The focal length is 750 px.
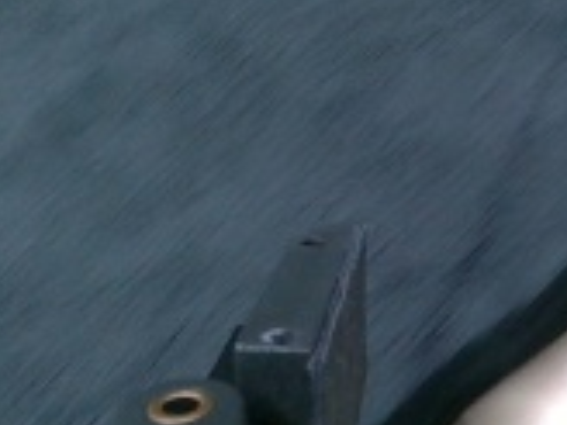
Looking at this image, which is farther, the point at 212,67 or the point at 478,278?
the point at 212,67

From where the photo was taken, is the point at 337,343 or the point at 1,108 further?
the point at 1,108

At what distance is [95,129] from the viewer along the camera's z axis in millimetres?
201

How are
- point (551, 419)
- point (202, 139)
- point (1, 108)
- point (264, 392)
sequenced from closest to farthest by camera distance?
point (264, 392) < point (551, 419) < point (202, 139) < point (1, 108)

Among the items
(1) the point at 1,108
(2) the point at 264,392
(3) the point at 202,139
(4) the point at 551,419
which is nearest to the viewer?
(2) the point at 264,392

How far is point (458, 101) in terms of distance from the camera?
180 mm

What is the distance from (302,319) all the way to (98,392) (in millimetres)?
92

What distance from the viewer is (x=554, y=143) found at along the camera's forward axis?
0.166m

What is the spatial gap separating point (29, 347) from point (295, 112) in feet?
0.260

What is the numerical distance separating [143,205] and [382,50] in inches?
2.83

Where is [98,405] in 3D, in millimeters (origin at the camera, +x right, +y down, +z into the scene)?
(-35, 38, 154)

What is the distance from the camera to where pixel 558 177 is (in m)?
0.160

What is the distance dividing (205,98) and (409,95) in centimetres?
5.2

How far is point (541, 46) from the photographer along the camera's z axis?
0.604 feet

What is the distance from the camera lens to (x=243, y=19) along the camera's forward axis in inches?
8.48

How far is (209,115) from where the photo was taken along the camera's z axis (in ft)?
0.639

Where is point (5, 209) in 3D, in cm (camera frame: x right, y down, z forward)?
(-6.4, -0.1, 19.2)

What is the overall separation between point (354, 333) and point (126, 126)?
0.125 meters

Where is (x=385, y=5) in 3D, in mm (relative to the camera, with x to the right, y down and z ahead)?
(29, -57, 206)

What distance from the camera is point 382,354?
0.475 feet

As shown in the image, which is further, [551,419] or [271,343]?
[551,419]

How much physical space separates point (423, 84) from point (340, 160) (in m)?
0.031

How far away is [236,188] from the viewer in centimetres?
17.8
